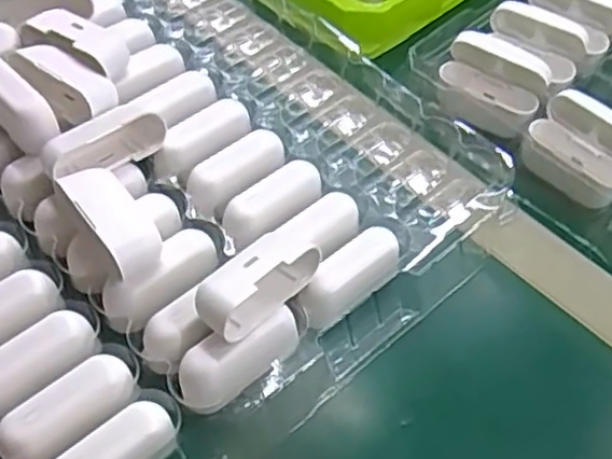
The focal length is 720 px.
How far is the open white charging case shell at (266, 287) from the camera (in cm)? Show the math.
Opposite edges: (208, 327), (311, 241)
True size ≈ 6.3 cm
Size in pixels = √((311 - 208)² + (327 - 241)²) = 134 px
Distance from the camera = focal length · true size / size in pixels = 720 · 6.3 / 134 = 33.9 cm
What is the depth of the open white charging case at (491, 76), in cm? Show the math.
Opposite edges: (442, 64), (537, 112)
True size ≈ 6.7 cm
Size in pixels = √((537 - 442)² + (112 - 64)²) = 106 px
Distance from the camera = focal length · true size / size in pixels = 720 · 6.7 / 106 = 45.5 cm
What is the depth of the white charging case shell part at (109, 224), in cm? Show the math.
Opposite edges: (79, 170), (149, 272)
True size ≈ 6.0 cm
Size in pixels = √((149 - 79)² + (272 - 170)²) = 124 px
Distance from the camera = focal length · true size / size in pixels = 720 · 6.0 / 124 = 34.8 cm
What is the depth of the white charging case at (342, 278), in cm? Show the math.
Opposite edges: (304, 313), (397, 239)
True size ≈ 6.1 cm
Size in pixels = √((397 - 304)² + (313 - 239)²) = 119 px
Distance from the camera = focal length · true size / size in pixels = 720 · 6.1 / 119 = 36.9 cm
